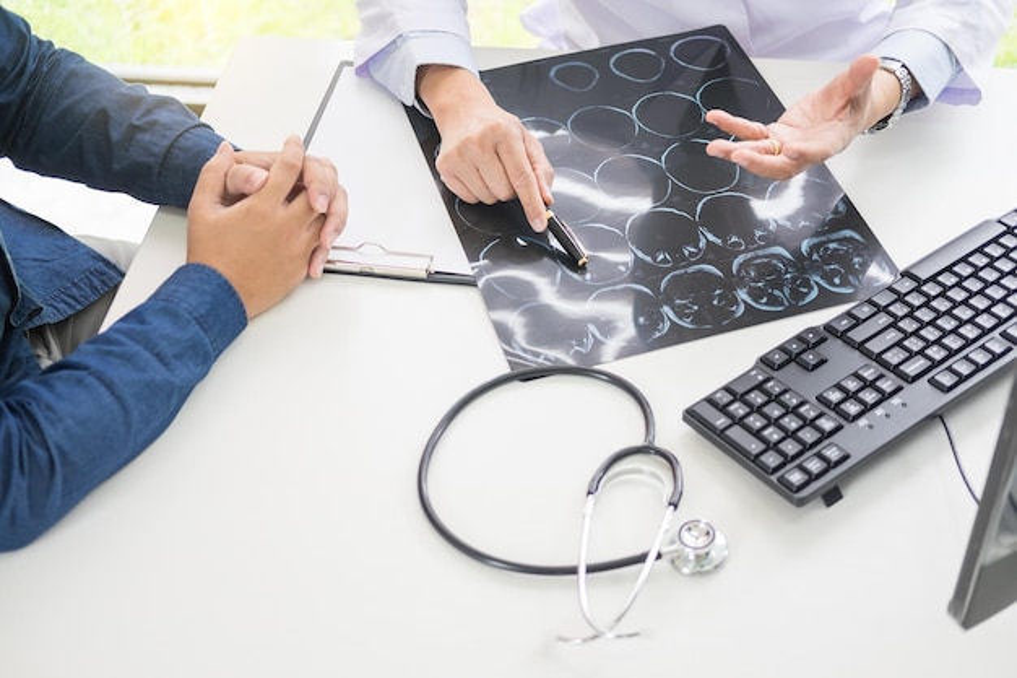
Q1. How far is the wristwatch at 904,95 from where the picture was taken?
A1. 1.68 m

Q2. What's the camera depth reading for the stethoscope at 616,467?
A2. 1.38 m

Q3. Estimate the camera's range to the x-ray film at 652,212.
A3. 1.59 m

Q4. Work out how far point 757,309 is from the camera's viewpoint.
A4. 1.50 m

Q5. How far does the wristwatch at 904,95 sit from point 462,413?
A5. 0.55 m

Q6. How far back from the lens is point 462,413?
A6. 1.43 m

